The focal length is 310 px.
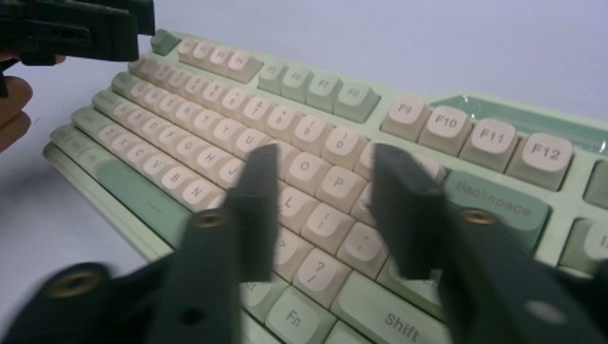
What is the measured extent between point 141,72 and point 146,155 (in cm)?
8.5

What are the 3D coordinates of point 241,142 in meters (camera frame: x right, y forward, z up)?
(-0.032, 0.165, 0.016)

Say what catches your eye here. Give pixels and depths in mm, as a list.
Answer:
- green Backspace key [494,201]: 113 mm
- Shift key [390,317]: 105 mm

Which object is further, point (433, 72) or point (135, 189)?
point (433, 72)

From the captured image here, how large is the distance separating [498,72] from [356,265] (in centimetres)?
15.7

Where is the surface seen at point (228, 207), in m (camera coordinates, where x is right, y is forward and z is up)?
(-0.018, 0.076, -0.008)

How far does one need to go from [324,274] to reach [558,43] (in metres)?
0.206

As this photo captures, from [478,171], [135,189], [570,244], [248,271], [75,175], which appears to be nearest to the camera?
[248,271]

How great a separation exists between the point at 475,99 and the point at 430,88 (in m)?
0.056

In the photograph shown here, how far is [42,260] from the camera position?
19.0 centimetres

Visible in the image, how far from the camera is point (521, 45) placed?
0.651 ft

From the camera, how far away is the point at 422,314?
0.103 m

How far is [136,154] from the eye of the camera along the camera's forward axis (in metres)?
0.183

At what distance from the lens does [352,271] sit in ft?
0.386

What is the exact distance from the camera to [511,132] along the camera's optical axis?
0.397ft

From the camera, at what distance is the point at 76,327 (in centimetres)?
4.7

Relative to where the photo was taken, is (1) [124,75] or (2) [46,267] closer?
(2) [46,267]

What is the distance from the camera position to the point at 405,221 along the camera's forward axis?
0.079m
